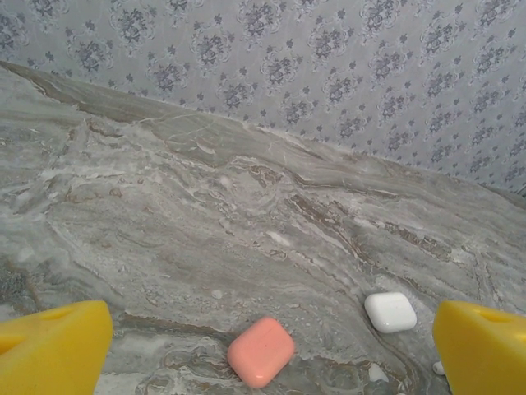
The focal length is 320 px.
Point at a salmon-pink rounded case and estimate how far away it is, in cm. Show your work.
Position in the image: (261, 352)
Edge pixels: (237, 375), (285, 328)
Apparent span = √((285 - 237)² + (375 - 328)²) = 67 px
Actual span ≈ 5.9 cm
Depth = focal length · actual span / apparent span = 320 · 5.9 / 67 = 28.2 cm
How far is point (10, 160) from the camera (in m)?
0.35
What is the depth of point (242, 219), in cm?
41.0
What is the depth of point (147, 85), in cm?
53.8
